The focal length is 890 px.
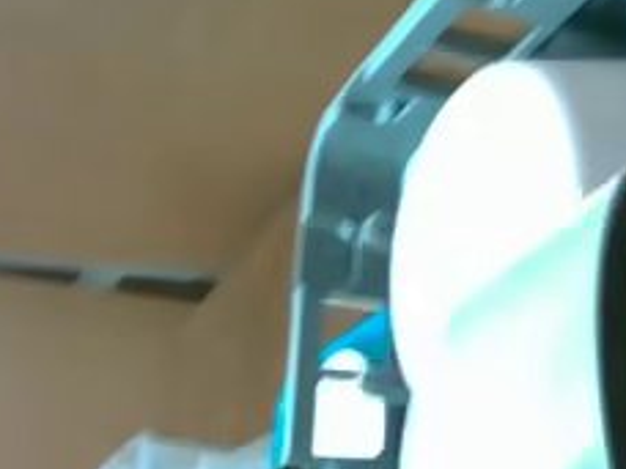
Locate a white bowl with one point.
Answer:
(523, 305)

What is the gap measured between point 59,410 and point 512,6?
3.624 ft

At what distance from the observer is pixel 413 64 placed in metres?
0.300

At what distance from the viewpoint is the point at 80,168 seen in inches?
31.56

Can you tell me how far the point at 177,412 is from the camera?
1083mm

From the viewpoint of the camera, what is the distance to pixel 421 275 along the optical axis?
0.808 feet

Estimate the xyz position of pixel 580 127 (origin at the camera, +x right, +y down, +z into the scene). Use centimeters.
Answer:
(6.1, -2.5, 19.7)

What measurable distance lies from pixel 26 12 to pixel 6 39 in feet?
0.136

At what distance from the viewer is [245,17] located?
0.555m

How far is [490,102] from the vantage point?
0.221 metres

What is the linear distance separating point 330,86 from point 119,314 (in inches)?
29.62

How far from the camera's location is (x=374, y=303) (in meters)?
0.367

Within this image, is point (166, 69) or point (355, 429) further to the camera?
point (166, 69)

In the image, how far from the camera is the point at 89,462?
4.087 ft

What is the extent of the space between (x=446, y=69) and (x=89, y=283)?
1.052m

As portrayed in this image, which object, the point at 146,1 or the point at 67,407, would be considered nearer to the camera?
the point at 146,1

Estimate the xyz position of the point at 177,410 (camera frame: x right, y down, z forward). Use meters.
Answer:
(-0.148, 0.200, 1.083)

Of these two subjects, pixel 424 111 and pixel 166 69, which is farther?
pixel 166 69
